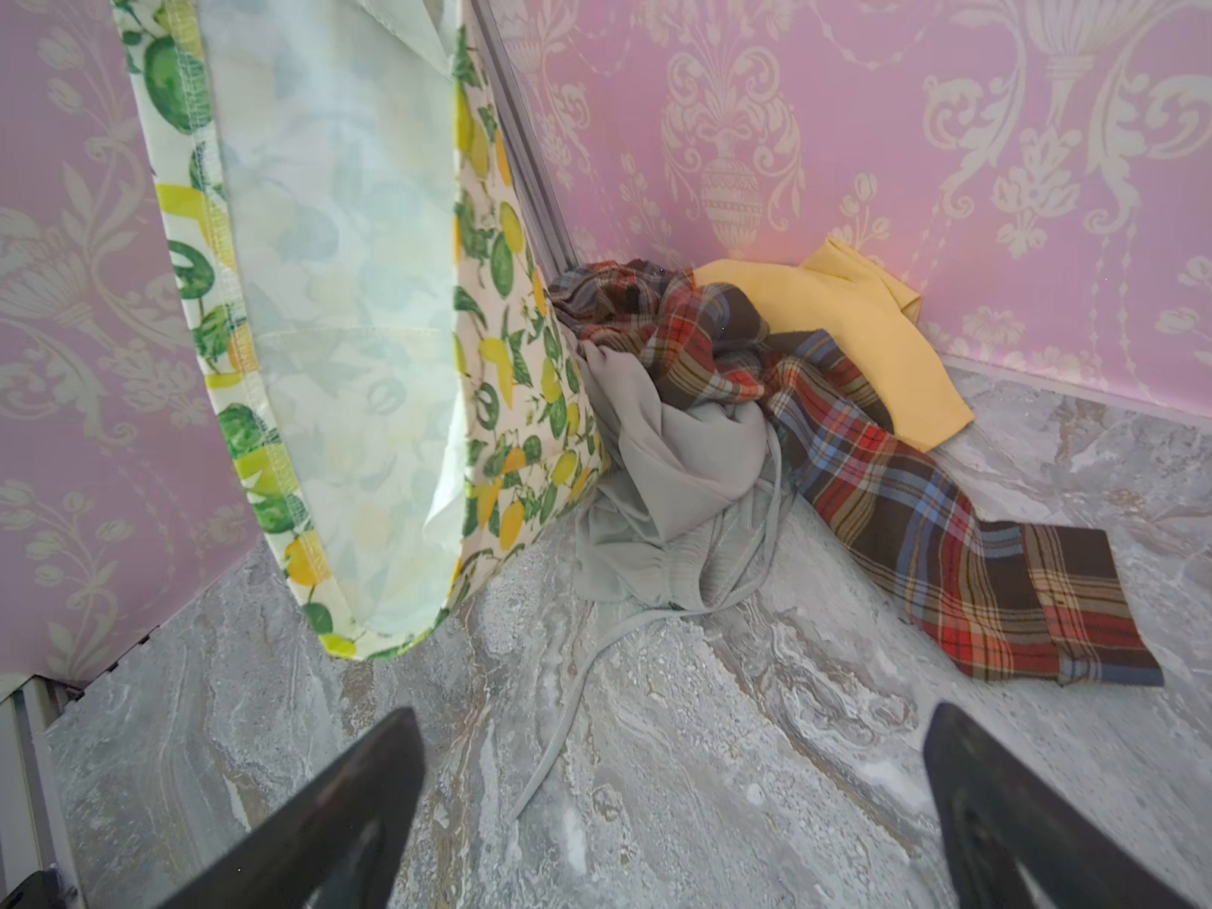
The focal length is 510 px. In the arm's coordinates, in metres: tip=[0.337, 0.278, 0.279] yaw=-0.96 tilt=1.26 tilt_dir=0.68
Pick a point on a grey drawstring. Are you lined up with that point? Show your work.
Grey drawstring: at (738, 591)
Spot straight below the gripper: (762, 897)
Error right in the picture ≈ 0.004 m
Error up in the picture ≈ 0.167 m
Picture right, in the arm's axes = (cos(yaw), sin(yaw)) = (cos(-0.96), sin(-0.96)) = (0.574, -0.819)
Picture up, in the arm's axes = (-sin(yaw), cos(yaw)) = (0.819, 0.574)
Move = error right · picture right + error up · picture up = 0.004 · (0.574, -0.819) + 0.167 · (0.819, 0.574) = (0.139, 0.093) m
Target = tip + move = (0.337, 0.278) + (0.139, 0.093) = (0.476, 0.371) m
Distance to move = √(0.139² + 0.093²) = 0.167 m
Lined up (within 0.02 m)? 0.167 ≥ 0.02, so no
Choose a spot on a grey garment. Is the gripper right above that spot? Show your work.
Grey garment: at (682, 516)
Spot straight below the gripper: (762, 897)
Error right in the picture ≈ -0.026 m
Error up in the picture ≈ 0.190 m
Picture right, in the arm's axes = (cos(yaw), sin(yaw)) = (cos(-0.96), sin(-0.96)) = (0.574, -0.819)
Picture up, in the arm's axes = (-sin(yaw), cos(yaw)) = (0.819, 0.574)
Move = error right · picture right + error up · picture up = -0.026 · (0.574, -0.819) + 0.190 · (0.819, 0.574) = (0.141, 0.130) m
Target = tip + move = (0.337, 0.278) + (0.141, 0.130) = (0.478, 0.408) m
Distance to move = √(0.141² + 0.130²) = 0.192 m
Lined up (within 0.02 m)? 0.192 ≥ 0.02, so no
